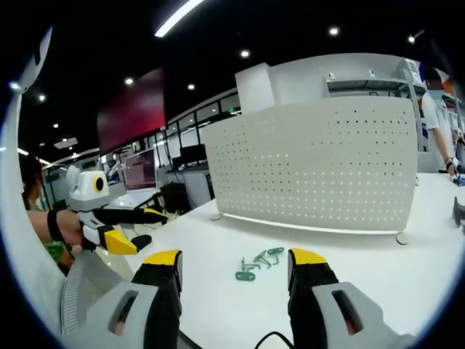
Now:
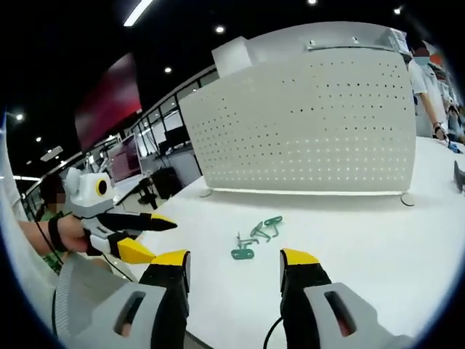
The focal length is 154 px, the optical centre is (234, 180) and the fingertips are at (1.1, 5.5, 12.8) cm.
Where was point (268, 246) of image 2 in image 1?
[268, 272]
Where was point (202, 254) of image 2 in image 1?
[206, 273]
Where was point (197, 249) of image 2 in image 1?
[201, 267]
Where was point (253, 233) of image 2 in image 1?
[256, 259]
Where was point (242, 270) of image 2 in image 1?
[243, 291]
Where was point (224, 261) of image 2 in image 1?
[227, 281]
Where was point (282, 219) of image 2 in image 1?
[283, 250]
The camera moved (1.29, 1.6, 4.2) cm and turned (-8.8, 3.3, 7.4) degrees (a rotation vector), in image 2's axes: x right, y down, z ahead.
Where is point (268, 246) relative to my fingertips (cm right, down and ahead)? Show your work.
In image 1: (268, 272)
Lens distortion: too large to triangulate
Depth by eye ≈ 28.3 cm
Right of the camera ≈ 6.8 cm
Down from the camera ≈ 13.4 cm
From the fingertips = (right, down, depth) − fingertips = (6.8, 13.4, 28.3) − (1.1, 5.5, 12.8) = (5.7, 7.9, 15.5) cm
Between the fingers? no
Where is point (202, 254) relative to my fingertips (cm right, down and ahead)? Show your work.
In image 1: (206, 273)
Lens distortion: too large to triangulate
Depth by eye ≈ 30.8 cm
Right of the camera ≈ -7.2 cm
Down from the camera ≈ 16.6 cm
From the fingertips = (right, down, depth) − fingertips = (-7.2, 16.6, 30.8) − (1.1, 5.5, 12.8) = (-8.3, 11.1, 18.0) cm
Between the fingers? no
